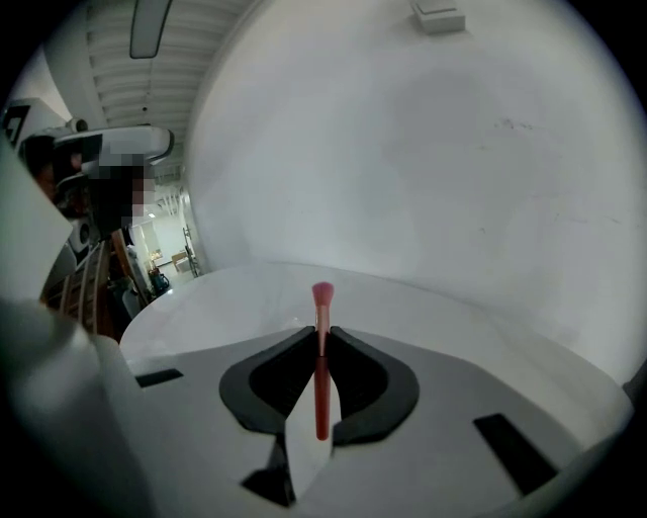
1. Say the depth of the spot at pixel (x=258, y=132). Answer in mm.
roughly 469 mm
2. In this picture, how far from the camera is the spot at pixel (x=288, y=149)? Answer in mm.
roughly 410 mm
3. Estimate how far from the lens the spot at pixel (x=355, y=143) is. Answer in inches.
roughly 11.4 in
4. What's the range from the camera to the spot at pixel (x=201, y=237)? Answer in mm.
roughly 1944 mm
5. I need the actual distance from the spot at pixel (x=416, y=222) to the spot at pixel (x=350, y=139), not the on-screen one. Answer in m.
roughly 0.229 m
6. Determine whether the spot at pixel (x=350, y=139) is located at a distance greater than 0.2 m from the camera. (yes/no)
yes
